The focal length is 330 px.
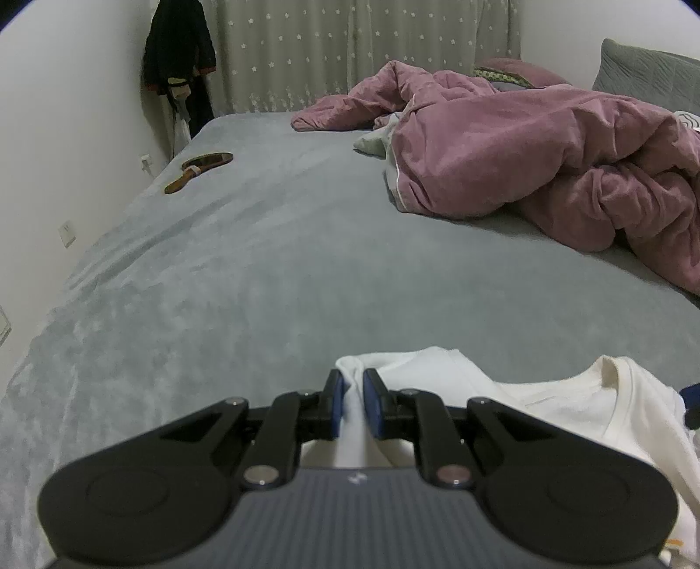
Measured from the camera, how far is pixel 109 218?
1.186 m

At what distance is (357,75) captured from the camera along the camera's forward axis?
1.833 m

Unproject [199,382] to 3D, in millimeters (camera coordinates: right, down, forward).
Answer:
(-114, 58, 212)

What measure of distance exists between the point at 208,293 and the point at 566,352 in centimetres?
32.3

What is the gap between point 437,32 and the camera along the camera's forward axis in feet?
5.549

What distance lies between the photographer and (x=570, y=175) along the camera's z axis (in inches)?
12.84

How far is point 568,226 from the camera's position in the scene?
0.342 meters

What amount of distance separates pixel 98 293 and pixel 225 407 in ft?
1.044

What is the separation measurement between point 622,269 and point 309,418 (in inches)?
16.70

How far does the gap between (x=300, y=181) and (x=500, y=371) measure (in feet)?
1.429

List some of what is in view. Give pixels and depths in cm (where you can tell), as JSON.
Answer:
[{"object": "grey bed", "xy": [263, 263], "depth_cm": 32.4}, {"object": "grey pillow", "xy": [648, 75]}, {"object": "dark coat", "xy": [179, 53], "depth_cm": 126.6}, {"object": "bunched pink quilt", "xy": [525, 153], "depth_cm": 31.8}, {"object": "white shirt", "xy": [547, 398]}, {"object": "wooden hairbrush", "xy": [199, 169], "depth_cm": 61.9}]

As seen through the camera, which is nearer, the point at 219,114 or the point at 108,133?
the point at 108,133

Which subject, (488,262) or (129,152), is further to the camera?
(129,152)

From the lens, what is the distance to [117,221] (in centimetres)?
42.3

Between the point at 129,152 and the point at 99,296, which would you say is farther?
the point at 129,152

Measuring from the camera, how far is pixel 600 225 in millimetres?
322

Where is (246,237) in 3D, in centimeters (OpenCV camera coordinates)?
(-13.3, -7.6, 36.7)

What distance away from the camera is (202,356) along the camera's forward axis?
9.02 inches
